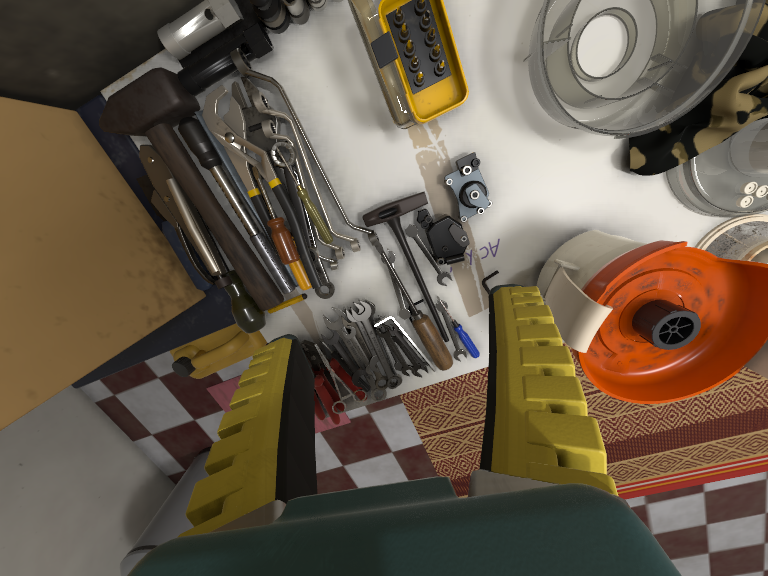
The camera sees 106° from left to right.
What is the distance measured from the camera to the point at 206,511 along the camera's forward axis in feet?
0.216

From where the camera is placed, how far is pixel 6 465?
0.865 m

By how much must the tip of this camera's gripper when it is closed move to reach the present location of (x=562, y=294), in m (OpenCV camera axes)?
(0.176, -0.018, 0.158)

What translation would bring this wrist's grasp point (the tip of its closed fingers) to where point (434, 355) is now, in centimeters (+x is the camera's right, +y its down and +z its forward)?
(7.6, 8.4, 33.1)

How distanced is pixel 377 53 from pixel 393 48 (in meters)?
0.016

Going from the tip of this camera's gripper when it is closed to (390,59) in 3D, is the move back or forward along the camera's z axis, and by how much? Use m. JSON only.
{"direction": "forward", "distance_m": 0.136}

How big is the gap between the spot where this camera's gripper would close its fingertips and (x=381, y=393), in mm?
437

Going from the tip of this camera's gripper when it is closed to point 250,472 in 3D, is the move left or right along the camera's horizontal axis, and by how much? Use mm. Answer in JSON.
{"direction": "left", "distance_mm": 38}

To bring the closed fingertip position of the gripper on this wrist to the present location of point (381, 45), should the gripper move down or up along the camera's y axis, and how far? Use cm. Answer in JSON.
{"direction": "up", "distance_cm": 25.0}

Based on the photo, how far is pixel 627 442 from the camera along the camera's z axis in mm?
1077

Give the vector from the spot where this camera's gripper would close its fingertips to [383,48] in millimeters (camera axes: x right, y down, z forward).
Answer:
(-6, -248, 134)

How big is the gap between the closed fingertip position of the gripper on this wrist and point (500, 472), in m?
0.085

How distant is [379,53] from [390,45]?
1.2 cm

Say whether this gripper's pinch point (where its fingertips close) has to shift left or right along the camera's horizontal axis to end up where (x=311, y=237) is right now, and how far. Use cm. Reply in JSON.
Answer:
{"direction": "left", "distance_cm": 10.9}

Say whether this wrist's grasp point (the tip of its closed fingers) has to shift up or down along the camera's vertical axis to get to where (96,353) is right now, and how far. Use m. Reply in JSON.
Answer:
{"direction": "down", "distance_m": 0.044}

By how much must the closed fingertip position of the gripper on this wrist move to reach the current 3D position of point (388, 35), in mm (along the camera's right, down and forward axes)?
(-1, -256, 129)

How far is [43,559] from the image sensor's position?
0.865 metres

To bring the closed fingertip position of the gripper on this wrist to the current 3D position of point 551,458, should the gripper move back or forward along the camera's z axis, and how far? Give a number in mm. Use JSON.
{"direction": "back", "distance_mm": 83}

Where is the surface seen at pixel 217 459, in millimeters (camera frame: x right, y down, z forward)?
(-44, 45, 77)

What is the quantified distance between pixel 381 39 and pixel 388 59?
0.054 ft
